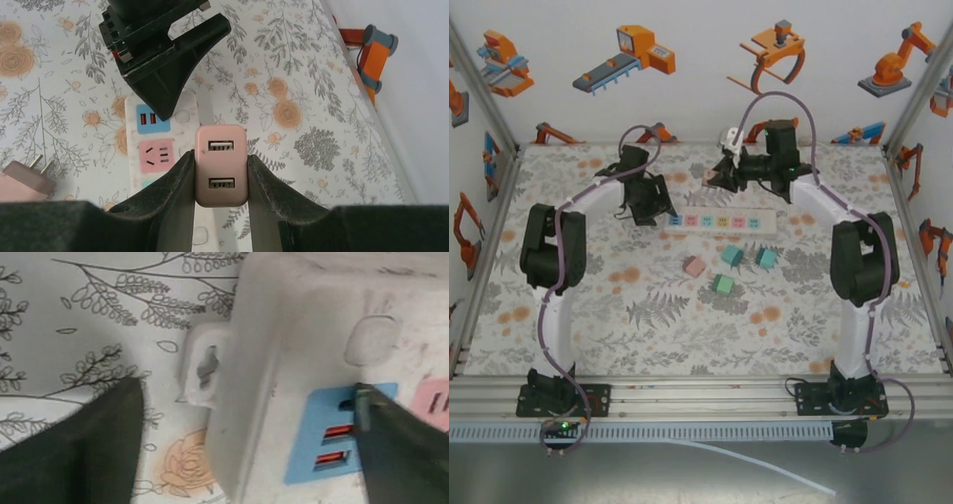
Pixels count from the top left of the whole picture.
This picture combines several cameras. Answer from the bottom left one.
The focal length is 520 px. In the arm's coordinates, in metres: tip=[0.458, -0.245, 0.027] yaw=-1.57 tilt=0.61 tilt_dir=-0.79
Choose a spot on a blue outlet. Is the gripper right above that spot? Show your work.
Blue outlet: at (333, 432)
Where the gripper would land: (246, 392)
Offset right in the picture ≈ 0.022 m
Offset up in the picture ≈ -0.013 m
Picture right, in the arm's axes = (cos(yaw), sin(yaw)) = (cos(-1.57), sin(-1.57)) = (0.001, -1.000)
Picture up, in the arm's axes = (-sin(yaw), cos(yaw)) = (1.000, 0.001)
Move = offset right × picture right + offset up × picture up = 0.022 × (0.001, -1.000) + (-0.013) × (1.000, 0.001) = (-0.013, -0.022) m
New position = tip + move = (0.458, -0.245) + (-0.013, -0.022) = (0.445, -0.267) m
Length of the move = √((-0.013)² + (-0.022)²) = 0.026 m
Lined up (within 0.02 m)? 0.026 ≥ 0.02, so no
